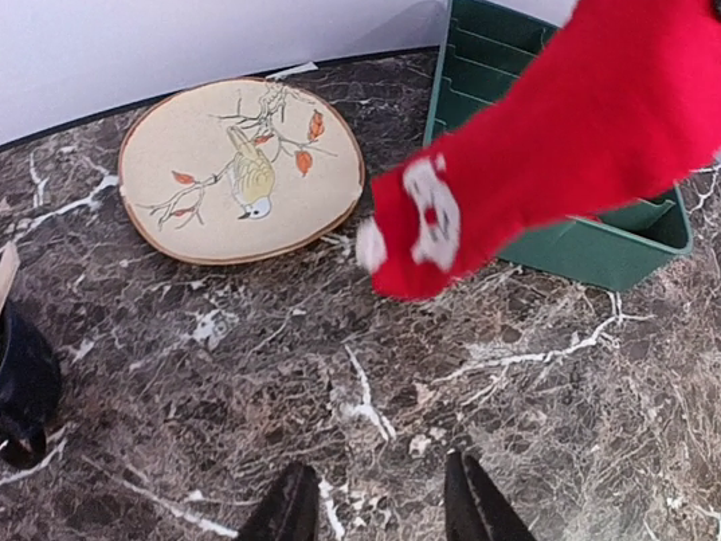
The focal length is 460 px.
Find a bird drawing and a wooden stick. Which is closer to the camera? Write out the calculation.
Bird drawing: at (250, 172), depth ≈ 36.2 cm
Wooden stick: at (8, 266), depth ≈ 17.8 cm
Depths: 17.8 < 36.2
Answer: wooden stick
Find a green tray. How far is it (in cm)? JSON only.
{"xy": [492, 43], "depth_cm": 45.0}
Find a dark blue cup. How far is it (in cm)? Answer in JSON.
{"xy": [16, 399], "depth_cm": 18.9}
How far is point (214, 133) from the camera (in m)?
0.382
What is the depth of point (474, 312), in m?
0.340
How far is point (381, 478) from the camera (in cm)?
25.9
